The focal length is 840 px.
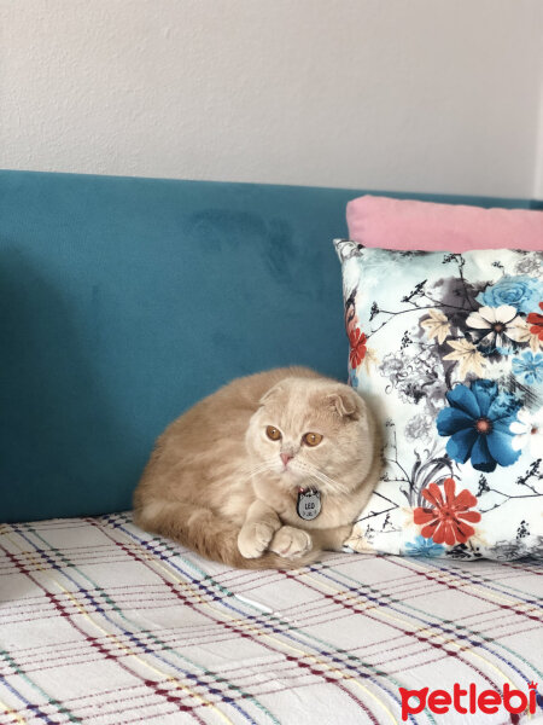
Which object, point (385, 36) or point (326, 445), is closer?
point (326, 445)

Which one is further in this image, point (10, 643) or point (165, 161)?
point (165, 161)

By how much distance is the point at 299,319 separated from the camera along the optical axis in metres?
1.62

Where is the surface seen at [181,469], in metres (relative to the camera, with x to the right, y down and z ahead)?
(-0.15, 0.18, 1.37)

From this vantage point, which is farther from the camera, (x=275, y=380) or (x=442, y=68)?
(x=442, y=68)

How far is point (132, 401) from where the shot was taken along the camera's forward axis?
57.7 inches

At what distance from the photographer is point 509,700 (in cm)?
92

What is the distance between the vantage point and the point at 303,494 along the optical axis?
4.16 feet

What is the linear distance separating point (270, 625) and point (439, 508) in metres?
0.33

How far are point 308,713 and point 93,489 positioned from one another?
0.70 meters

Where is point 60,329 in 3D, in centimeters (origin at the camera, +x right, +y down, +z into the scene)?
(-35, -6, 141)

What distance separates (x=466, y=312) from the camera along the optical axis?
4.18 ft

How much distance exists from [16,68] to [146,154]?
0.96ft

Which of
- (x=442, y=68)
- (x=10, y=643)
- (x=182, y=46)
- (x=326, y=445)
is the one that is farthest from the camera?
(x=442, y=68)

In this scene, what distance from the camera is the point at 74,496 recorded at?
4.67ft

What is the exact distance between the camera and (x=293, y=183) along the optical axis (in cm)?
191

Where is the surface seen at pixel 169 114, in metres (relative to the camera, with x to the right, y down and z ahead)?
(-0.21, -0.51, 1.72)

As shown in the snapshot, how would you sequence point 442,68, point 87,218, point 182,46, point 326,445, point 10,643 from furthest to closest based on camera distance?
1. point 442,68
2. point 182,46
3. point 87,218
4. point 326,445
5. point 10,643

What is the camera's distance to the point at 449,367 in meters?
1.25

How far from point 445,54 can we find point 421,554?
1.37 metres

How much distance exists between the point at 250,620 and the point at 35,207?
767 mm

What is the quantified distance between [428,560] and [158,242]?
711 millimetres

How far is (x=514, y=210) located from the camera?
167 cm
